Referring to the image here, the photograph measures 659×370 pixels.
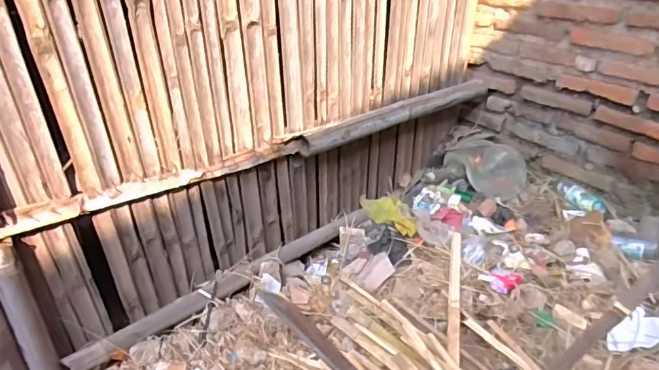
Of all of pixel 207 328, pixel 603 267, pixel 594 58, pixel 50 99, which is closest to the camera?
pixel 50 99

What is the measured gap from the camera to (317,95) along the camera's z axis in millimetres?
1166

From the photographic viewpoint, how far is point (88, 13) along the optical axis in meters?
0.78

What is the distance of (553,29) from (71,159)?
1301 mm

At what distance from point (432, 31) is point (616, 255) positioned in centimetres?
76.3

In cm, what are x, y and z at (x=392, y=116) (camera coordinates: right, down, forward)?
(16.8, -18.5, 130.7)

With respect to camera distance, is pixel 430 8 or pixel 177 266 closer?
pixel 177 266

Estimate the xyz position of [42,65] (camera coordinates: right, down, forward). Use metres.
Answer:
(-0.466, -0.194, 0.754)

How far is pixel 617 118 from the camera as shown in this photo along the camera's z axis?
1355 mm

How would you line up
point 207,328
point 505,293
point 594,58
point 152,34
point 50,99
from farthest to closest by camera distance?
point 594,58, point 505,293, point 207,328, point 152,34, point 50,99

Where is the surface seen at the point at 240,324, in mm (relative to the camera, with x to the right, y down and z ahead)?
(-195, 305, 1039)

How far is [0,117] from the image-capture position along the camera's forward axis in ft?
2.43

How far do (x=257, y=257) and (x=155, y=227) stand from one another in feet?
0.93

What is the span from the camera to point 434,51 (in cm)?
141.0

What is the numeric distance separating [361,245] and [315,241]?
0.13 meters

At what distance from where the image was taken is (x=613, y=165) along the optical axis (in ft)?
4.58

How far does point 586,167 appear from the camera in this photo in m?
1.45

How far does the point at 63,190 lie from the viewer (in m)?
0.83

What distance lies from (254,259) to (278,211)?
0.13m

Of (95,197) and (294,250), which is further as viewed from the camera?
(294,250)

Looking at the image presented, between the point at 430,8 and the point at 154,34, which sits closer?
the point at 154,34

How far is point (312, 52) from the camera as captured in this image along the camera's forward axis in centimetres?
111.5

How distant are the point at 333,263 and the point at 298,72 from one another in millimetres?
496
